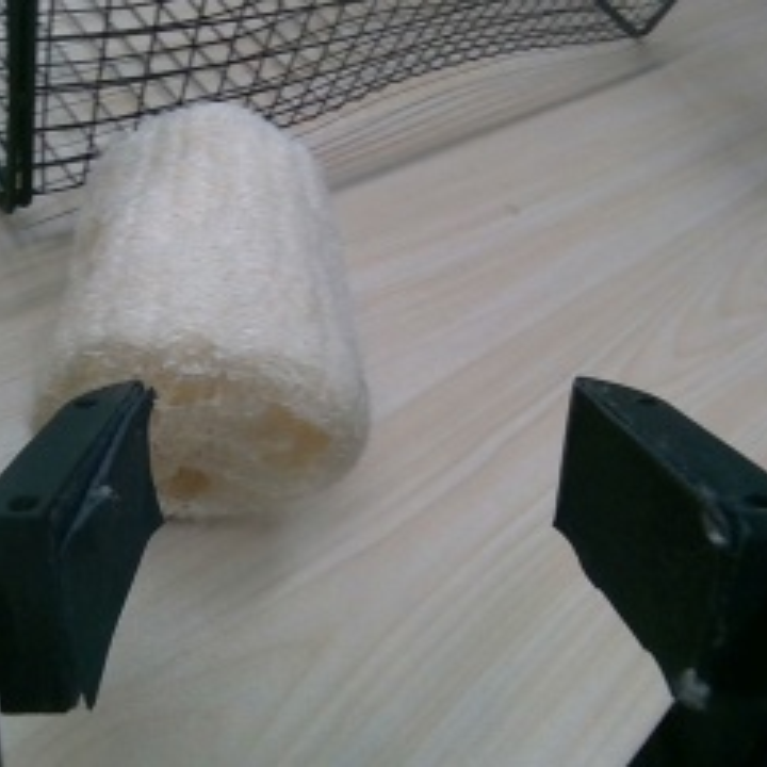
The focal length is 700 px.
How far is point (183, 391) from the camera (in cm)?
12.1
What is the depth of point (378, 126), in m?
0.266
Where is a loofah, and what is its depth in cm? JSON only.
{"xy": [212, 321], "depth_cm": 11.9}
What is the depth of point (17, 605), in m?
0.068
